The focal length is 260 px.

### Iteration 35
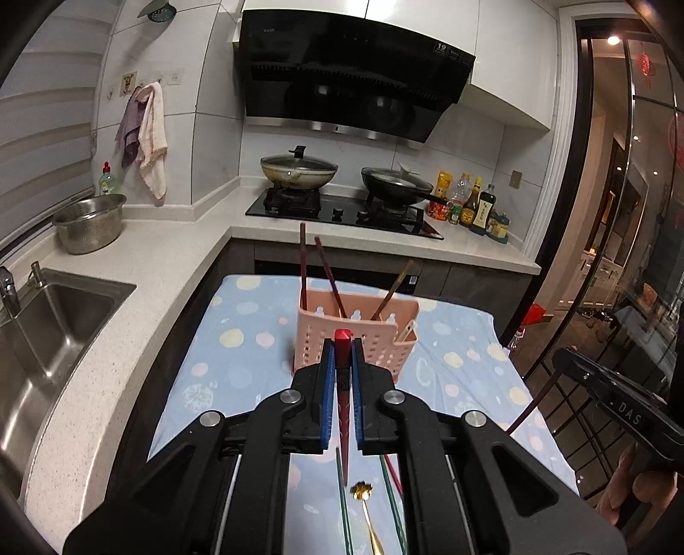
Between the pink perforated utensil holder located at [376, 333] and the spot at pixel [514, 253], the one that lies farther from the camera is the spot at pixel [514, 253].
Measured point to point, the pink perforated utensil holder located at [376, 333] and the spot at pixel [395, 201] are eighty-one centimetres apart.

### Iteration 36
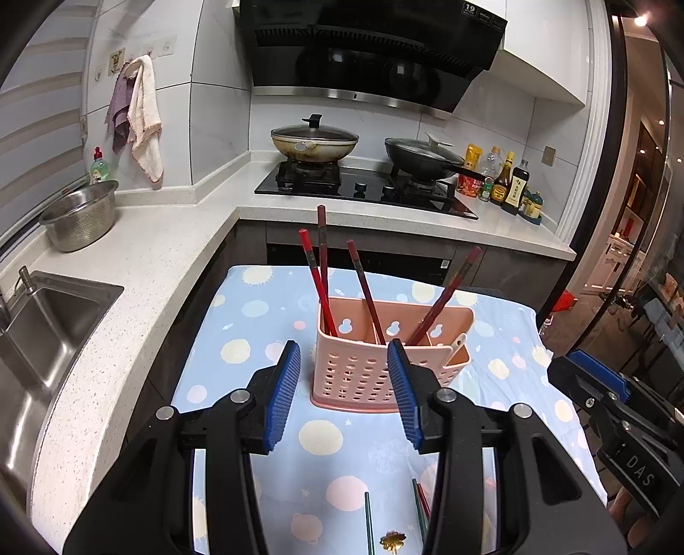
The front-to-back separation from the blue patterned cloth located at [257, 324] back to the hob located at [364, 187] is thirty-nine centimetres.

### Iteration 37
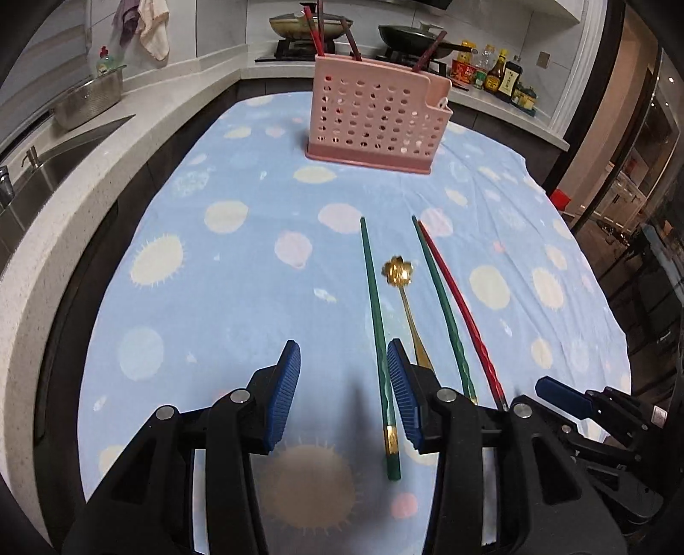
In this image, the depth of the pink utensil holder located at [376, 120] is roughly twenty-eight centimetres.
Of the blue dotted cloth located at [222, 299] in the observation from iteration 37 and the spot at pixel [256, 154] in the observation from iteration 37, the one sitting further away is the spot at pixel [256, 154] in the observation from iteration 37.
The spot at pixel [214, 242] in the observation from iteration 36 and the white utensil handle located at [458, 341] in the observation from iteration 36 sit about fifty-one centimetres from each other.

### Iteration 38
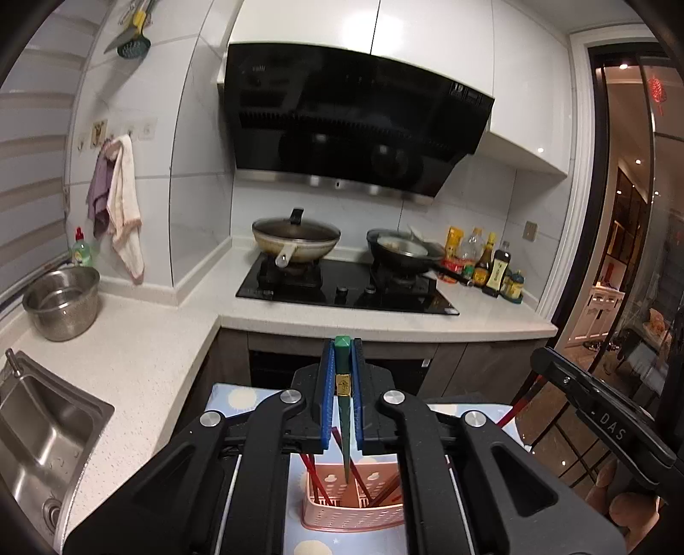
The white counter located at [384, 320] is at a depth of seventy-seven centimetres.
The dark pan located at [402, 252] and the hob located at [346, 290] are twenty-three centimetres apart.
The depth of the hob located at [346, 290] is eighty-four centimetres.
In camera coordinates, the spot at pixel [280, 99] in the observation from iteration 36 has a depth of ninety-six centimetres.
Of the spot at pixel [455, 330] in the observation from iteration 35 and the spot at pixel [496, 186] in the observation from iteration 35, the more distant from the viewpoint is the spot at pixel [496, 186] in the observation from iteration 35.
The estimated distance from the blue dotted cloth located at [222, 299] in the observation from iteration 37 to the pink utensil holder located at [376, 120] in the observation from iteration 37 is twenty-seven centimetres.
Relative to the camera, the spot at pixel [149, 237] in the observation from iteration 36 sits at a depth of forty-eight centimetres.
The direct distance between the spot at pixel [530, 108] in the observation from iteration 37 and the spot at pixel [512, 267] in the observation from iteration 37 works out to one hundred twenty-one centimetres.
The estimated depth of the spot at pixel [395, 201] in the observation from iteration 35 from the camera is one hundred four centimetres.
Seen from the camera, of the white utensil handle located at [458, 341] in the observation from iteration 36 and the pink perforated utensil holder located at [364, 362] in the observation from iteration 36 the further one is the white utensil handle.
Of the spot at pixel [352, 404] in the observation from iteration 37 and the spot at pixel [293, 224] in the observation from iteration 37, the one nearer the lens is the spot at pixel [352, 404] in the observation from iteration 37.
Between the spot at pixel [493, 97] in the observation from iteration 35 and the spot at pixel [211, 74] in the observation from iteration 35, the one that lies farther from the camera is the spot at pixel [493, 97] in the observation from iteration 35.
